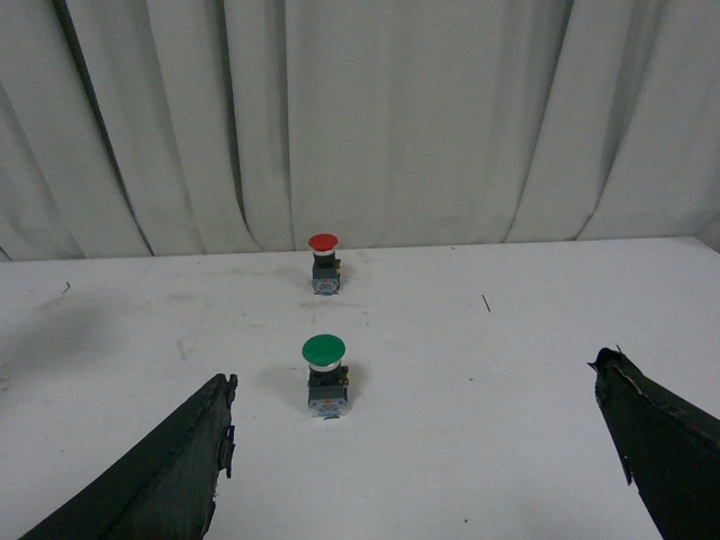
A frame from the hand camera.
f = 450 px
[request] Considering only the red-capped button at pixel (321, 242) and the green button at pixel (323, 349), is the green button at pixel (323, 349) in the background or the foreground?
[reply] the foreground
[request] Using a depth slice that isolates whichever of the green button at pixel (323, 349) and the red-capped button at pixel (321, 242) is nearer, would the slice exclude the red-capped button at pixel (321, 242)?
[reply] yes
